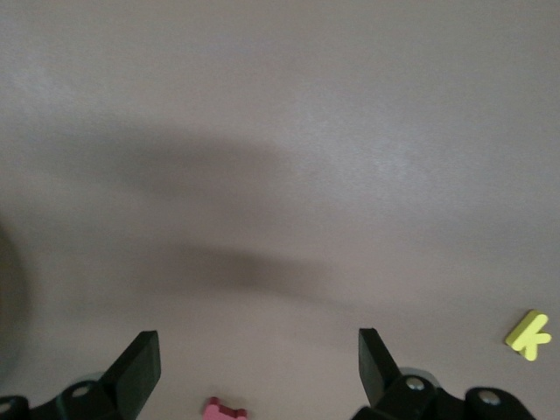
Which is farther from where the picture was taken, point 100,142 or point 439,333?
point 439,333

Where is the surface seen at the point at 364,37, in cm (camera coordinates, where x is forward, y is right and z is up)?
(21.7, 5.4, 11.3)

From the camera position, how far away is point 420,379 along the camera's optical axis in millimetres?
104

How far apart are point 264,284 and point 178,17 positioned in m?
0.186

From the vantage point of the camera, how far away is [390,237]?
239 mm

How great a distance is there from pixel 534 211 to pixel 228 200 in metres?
0.216

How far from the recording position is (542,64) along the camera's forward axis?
0.223 meters

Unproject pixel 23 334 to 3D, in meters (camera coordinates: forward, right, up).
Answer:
(0.244, -0.188, -0.090)

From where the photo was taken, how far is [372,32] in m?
0.217

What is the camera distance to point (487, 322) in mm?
251

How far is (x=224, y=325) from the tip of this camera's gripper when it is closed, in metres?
0.091

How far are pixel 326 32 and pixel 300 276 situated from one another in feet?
0.539

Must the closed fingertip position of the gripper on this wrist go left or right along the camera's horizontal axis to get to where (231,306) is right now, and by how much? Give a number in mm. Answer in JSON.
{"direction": "left", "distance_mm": 25}

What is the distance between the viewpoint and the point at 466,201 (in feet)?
0.774

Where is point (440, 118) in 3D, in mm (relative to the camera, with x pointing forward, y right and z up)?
(227, 107, 63)

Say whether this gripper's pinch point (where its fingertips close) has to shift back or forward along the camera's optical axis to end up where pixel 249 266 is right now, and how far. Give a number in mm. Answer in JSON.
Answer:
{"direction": "forward", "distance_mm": 76}

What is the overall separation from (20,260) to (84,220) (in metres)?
0.055

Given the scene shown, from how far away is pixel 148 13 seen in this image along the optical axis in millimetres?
212

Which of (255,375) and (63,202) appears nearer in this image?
(63,202)

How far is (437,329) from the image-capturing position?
25.1cm

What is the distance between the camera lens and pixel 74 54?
215 millimetres

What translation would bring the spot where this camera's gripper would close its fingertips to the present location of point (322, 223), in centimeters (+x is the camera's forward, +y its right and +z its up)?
(7.2, 3.9, 5.1)

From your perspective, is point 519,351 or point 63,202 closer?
point 63,202

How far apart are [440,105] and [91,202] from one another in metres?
0.245

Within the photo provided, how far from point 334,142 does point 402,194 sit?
0.197ft
